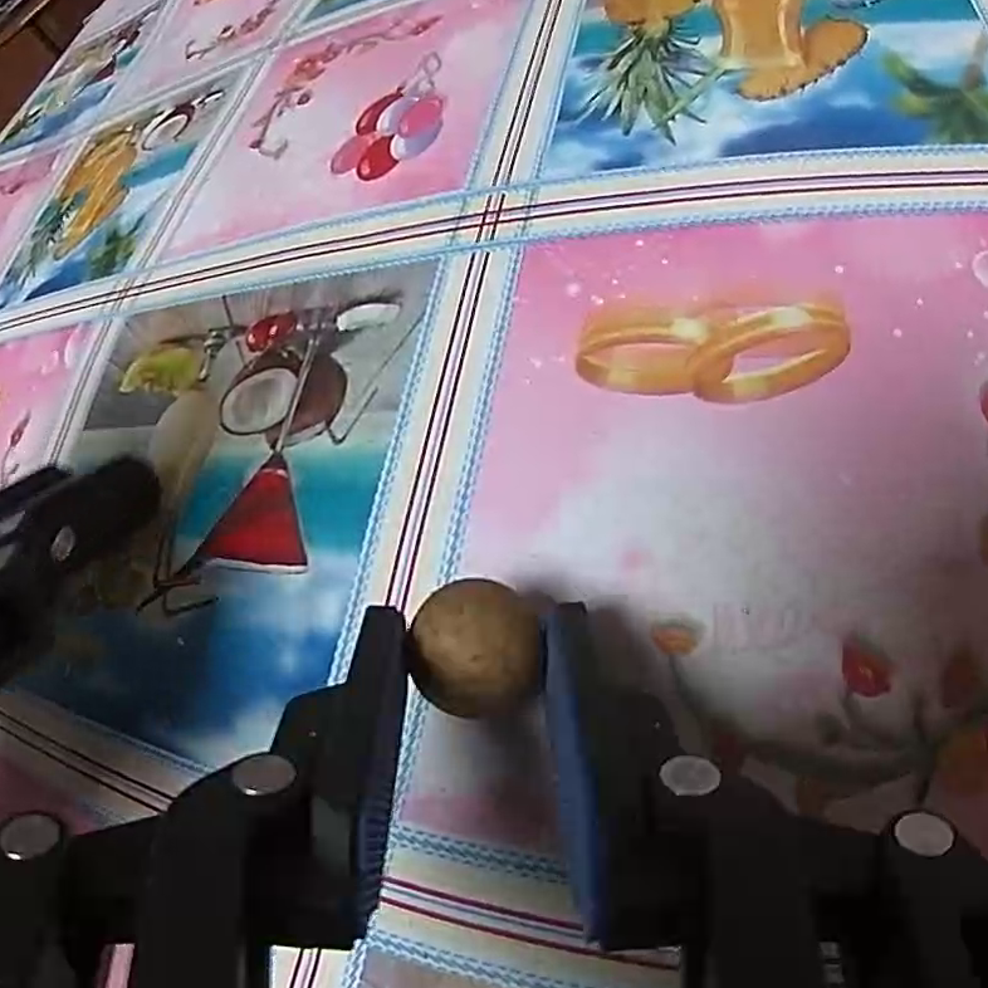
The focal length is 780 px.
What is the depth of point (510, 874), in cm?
10.8
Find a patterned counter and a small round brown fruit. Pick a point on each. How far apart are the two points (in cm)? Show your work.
Patterned counter: pixel (793, 465), depth ≈ 12.1 cm
Small round brown fruit: pixel (474, 645), depth ≈ 10.5 cm
Offset in the image plane ≈ 5.8 cm
Depth offset = 12.1 − 10.5 = 1.6 cm
Distance = √(offset in the image plane² + depth offset²) = √(5.8² + 1.6²) = 6.0 cm
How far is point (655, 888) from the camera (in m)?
0.063
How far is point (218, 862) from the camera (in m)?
0.061
